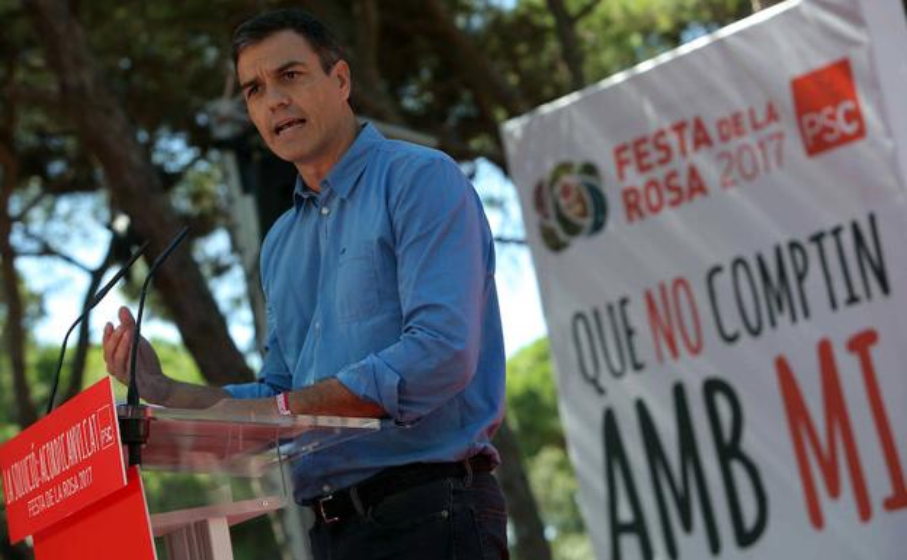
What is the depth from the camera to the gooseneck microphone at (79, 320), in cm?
467.6
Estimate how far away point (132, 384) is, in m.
4.29
